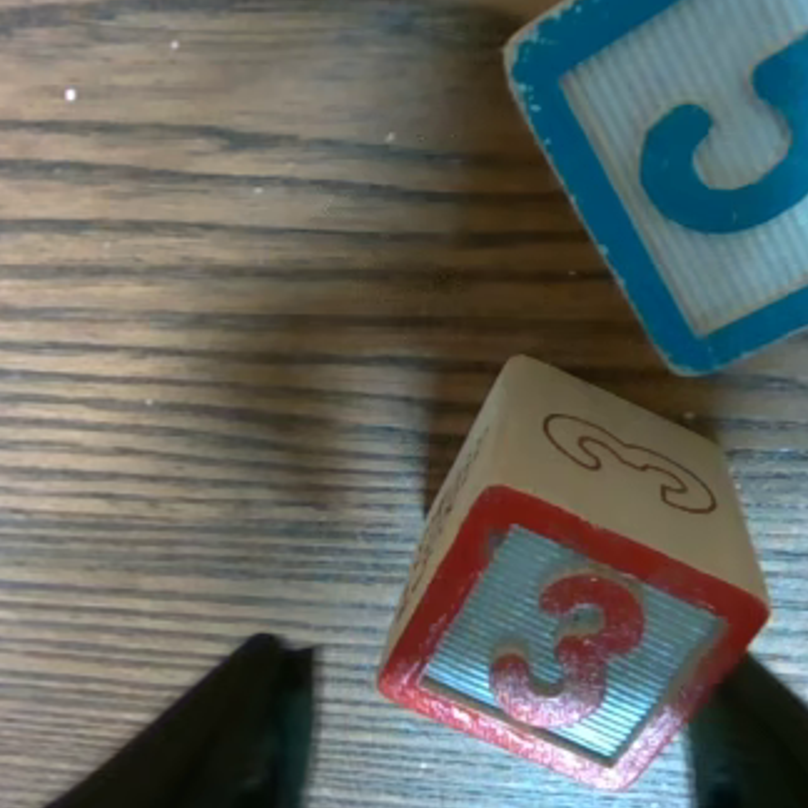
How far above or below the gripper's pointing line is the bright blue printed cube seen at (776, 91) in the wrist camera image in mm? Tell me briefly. I'd say 67 mm up.
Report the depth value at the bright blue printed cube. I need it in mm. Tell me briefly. 56 mm or so.
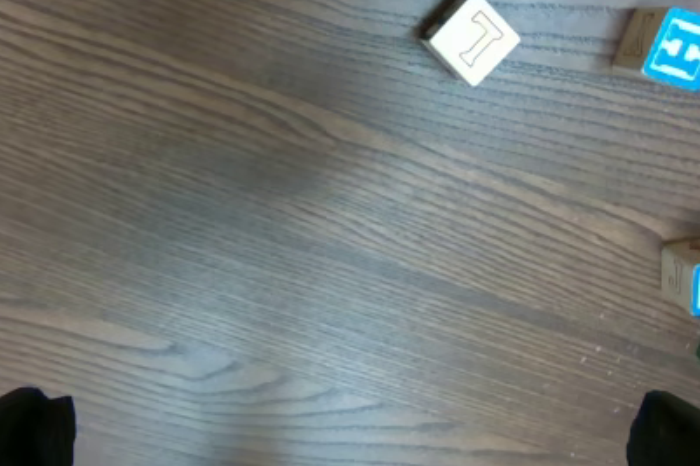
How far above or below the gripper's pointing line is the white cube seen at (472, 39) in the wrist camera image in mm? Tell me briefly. I'd say 34 mm up.
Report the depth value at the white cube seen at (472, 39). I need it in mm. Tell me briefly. 253 mm or so.
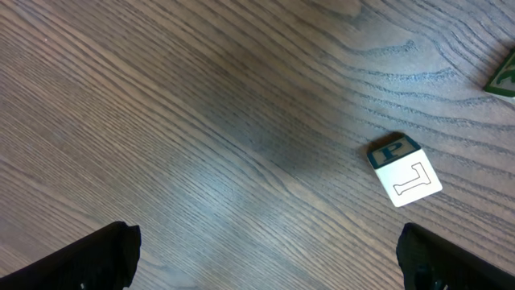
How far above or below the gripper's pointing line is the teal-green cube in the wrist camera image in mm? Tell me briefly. I'd say 37 mm up.
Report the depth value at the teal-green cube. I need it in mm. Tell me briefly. 146 mm or so.
